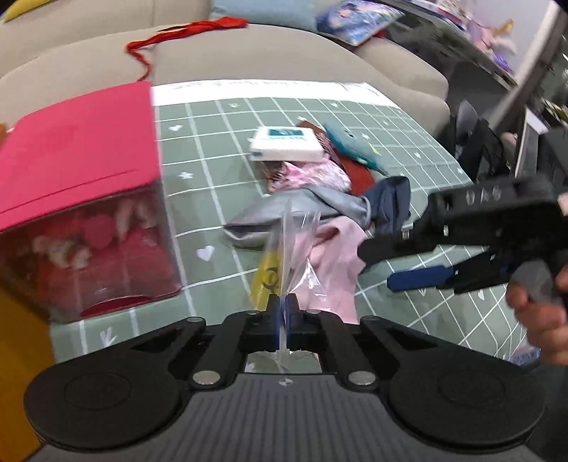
<question>Is it the case that point (57, 242) lies farther from the camera than point (328, 15)? True or false?</question>
<answer>false</answer>
<question>which is nearer, point (167, 38) or point (344, 238)</question>
<answer>point (344, 238)</answer>
<question>Is it the case that point (480, 326) lies farther from the camera than point (236, 40)? True or false?</question>
<answer>false</answer>
<question>Give me the depth of point (310, 162). No need to be exact. Say it as you would aloud.</question>
<answer>twenty-five centimetres</answer>
<question>Please give distance of point (344, 238) from point (167, 38). No need to be exact. Say it as you would aloud.</question>
<answer>seventy-two centimetres</answer>
